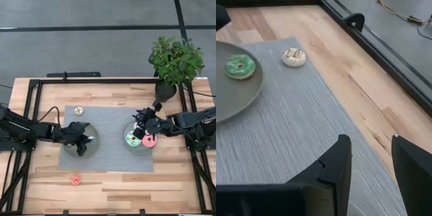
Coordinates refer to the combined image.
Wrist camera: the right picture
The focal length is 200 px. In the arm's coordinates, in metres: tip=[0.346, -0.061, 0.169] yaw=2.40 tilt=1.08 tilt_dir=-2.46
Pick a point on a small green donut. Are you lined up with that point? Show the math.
Small green donut: at (240, 66)
Where the gripper would land if lowered vertically: (323, 215)
Gap right in the image ≈ -0.172 m
Gap up in the image ≈ 0.222 m
Image right, in the arm's axes = (cos(yaw), sin(yaw)) = (cos(2.40), sin(2.40)) = (-0.737, 0.675)
Image up, in the arm's axes = (-sin(yaw), cos(yaw)) = (-0.675, -0.737)
Move = gap right × image right + gap up × image up = -0.172 × (-0.737, 0.675) + 0.222 × (-0.675, -0.737) = (-0.023, -0.280) m
Target = tip + move = (0.346, -0.061) + (-0.023, -0.280) = (0.323, -0.341) m
Length of the move = √((-0.023)² + (-0.280)²) = 0.281 m
Lined up (within 0.02 m)? 0.281 ≥ 0.02, so no
